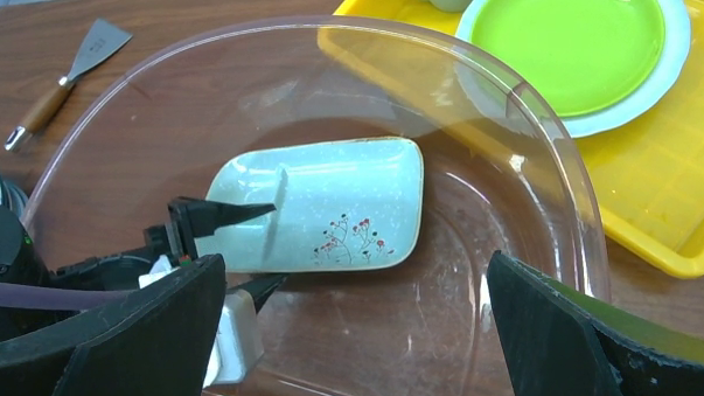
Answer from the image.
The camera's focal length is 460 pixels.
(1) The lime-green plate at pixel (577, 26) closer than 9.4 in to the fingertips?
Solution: no
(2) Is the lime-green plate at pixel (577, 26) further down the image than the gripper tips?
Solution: no
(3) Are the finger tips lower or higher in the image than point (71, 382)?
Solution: higher
